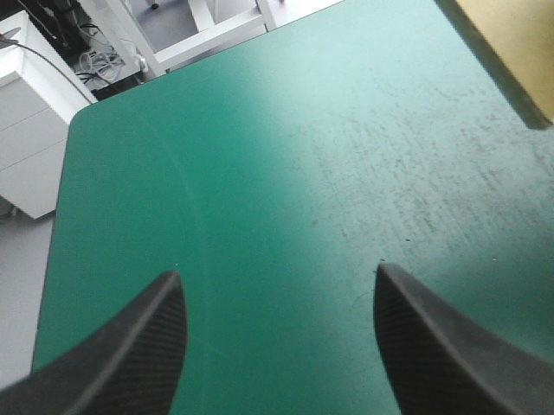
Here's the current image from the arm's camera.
Could you tell me how far apart the point at (134, 324) and the point at (295, 264) really are (cm)? A rough figure will do. Spell it out.
Thirty-two centimetres
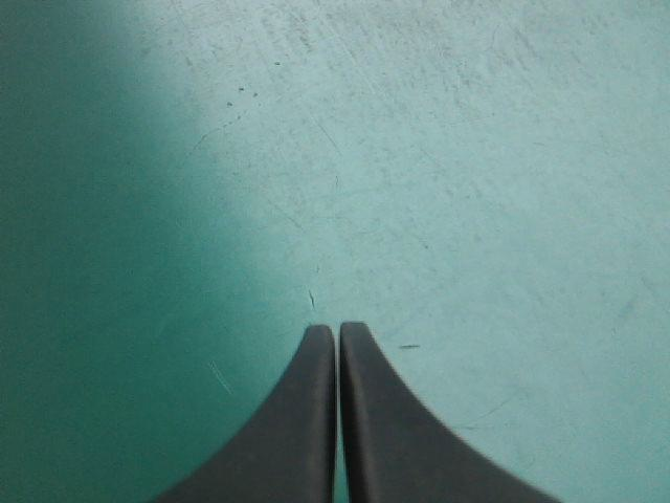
Could you tell me how far apart the point at (576, 376) and the point at (382, 406) really are (cm)? A rough figure will do. Spell it out.
Eighteen centimetres
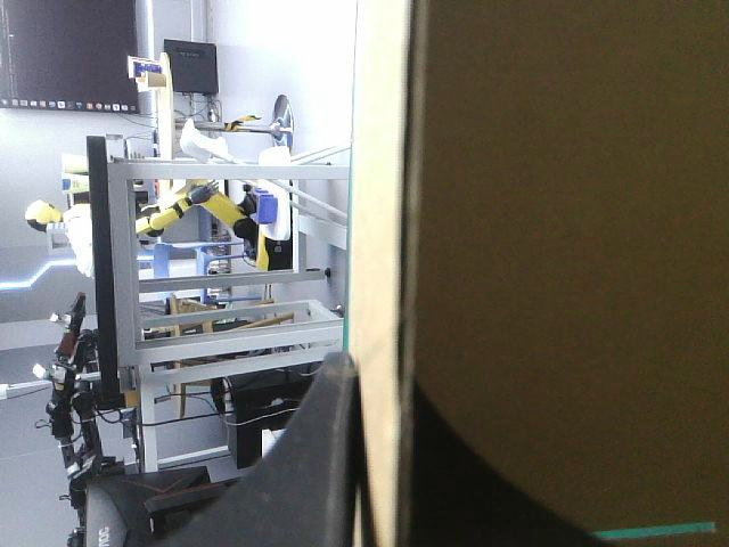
Could you tell me how far apart the point at (224, 81) and the point at (317, 473) really are (cm)? A rough figure will do. Spell it out.
Five hundred seventeen centimetres
